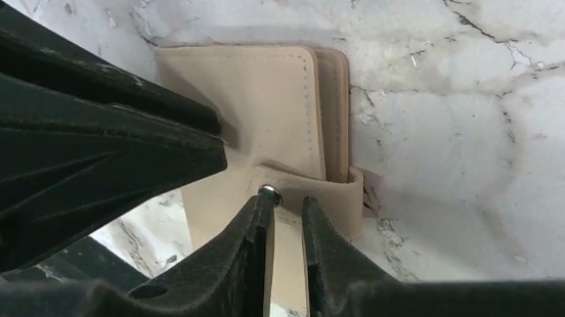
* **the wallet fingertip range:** 4.0 cm
